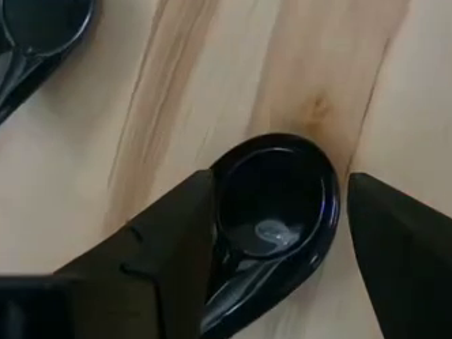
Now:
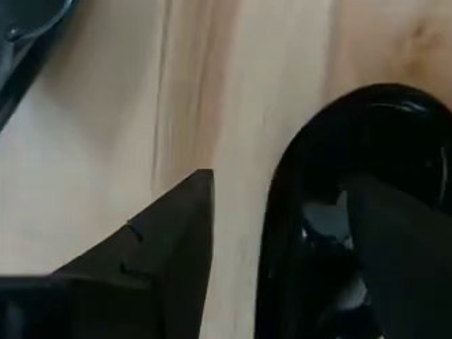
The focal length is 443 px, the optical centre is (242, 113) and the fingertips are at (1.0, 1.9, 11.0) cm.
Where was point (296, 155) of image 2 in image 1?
[218, 172]
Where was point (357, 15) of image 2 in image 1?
[278, 82]
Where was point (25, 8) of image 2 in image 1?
[42, 36]
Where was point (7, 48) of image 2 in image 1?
[22, 60]
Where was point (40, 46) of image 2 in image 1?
[48, 63]
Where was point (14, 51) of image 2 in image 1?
[27, 63]
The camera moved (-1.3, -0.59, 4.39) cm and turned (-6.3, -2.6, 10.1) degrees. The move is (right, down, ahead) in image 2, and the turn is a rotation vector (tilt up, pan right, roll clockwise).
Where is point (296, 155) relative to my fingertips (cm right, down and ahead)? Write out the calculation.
Match in image 1: (218, 172)
Lens distortion: small
Without the rotation = (218, 172) rotated by (6.3, 2.6, -10.1) degrees = (245, 125)
Parallax in x = 245 − 296 = -51 px
Pixels from centre = 245 − 242 = 3 px
Depth = (focal length × move right − pixels from centre × move ahead) / parallax = (443 × (-1.3) − 3 × 4.39) / (-51) = (-575.9 − 13.17) / (-51) = -589.07 / (-51) = 11.6 cm
Right of the camera = (x − centre x) × depth / focal length = (296 − 242) × 11.6 / 443 = 1.4 cm
Down from the camera = (y − centre y) × depth / focal length = (155 − 113) × 11.6 / 443 = 1.1 cm
Offset = (right, down, depth) − fingertips = (1.4, 1.1, 11.6) − (1.0, 1.9, 11.0) = (0.4, -0.8, 0.6) cm
Would the fingertips close on that exact spot? maybe
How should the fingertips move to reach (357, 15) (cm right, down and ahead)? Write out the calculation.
Match in image 1: (278, 82)
Lens distortion: small
Without the rotation = (278, 82) rotated by (6.3, 2.6, -10.1) degrees = (288, 25)
Parallax in x = 288 − 357 = -69 px
Pixels from centre = 288 − 242 = 46 px
Depth = (focal length × move right − pixels from centre × move ahead) / parallax = (443 × (-1.3) − 46 × 4.39) / (-69) = (-575.9 − 201.94) / (-69) = -777.84 / (-69) = 11.3 cm
Right of the camera = (x − centre x) × depth / focal length = (357 − 242) × 11.3 / 443 = 2.9 cm
Down from the camera = (y − centre y) × depth / focal length = (15 − 113) × 11.3 / 443 = -2.5 cm
Offset = (right, down, depth) − fingertips = (2.9, -2.5, 11.3) − (1.0, 1.9, 11.0) = (1.9, -4.4, 0.3) cm
Would the fingertips close on that exact spot? no
